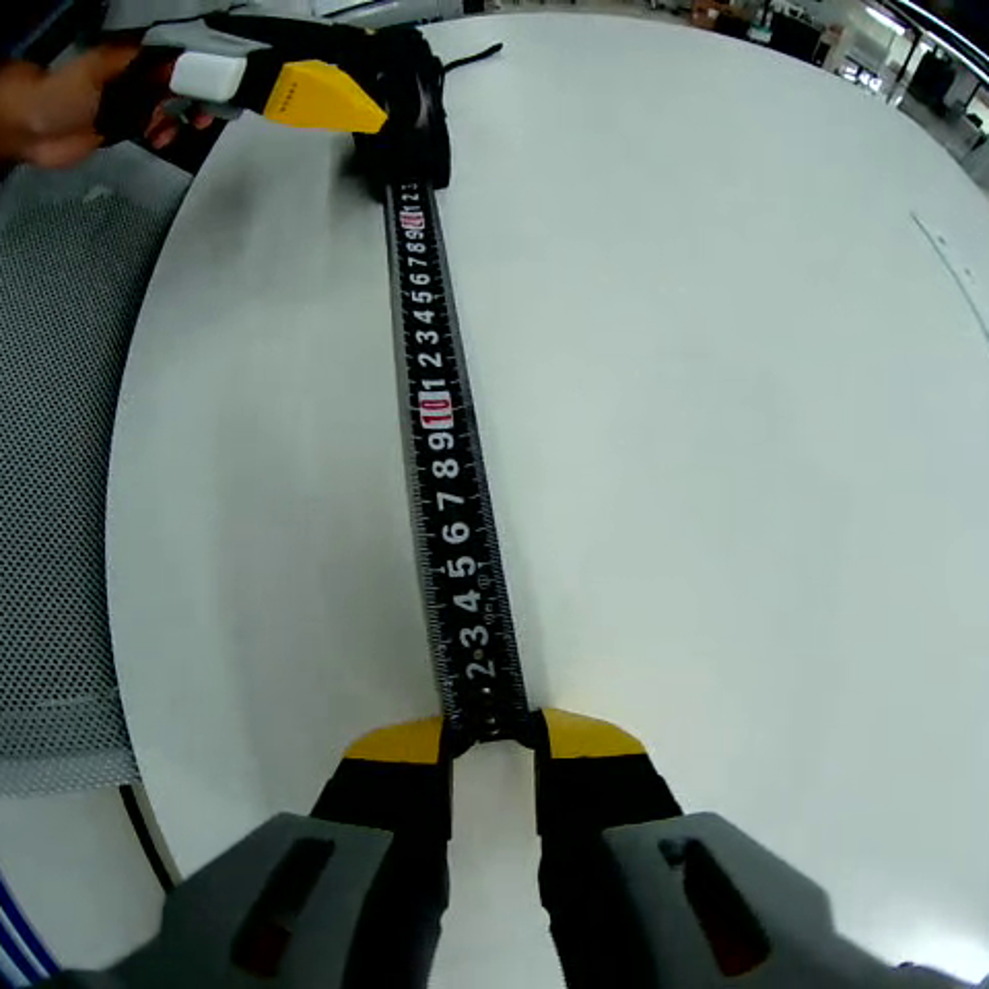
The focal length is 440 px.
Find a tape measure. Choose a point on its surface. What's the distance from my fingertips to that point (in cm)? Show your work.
Where the fingertips would meet: at (511, 709), depth ≈ 12.5 cm
Tape measure: at (462, 582), depth ≈ 12.3 cm
Ahead = object depth - fingertip depth = 12.3 - 12.5 = -0.2 cm
Right of the fingertips ≈ -1.4 cm
Down from the fingertips ≈ -4.1 cm
Distance = √(ahead² + right² + down²) = √((-0.2)² + (-1.4)² + (-4.1)²) = 4.3 cm
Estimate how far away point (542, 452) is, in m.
0.144
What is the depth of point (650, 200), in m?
0.166
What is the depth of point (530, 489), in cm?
14.1
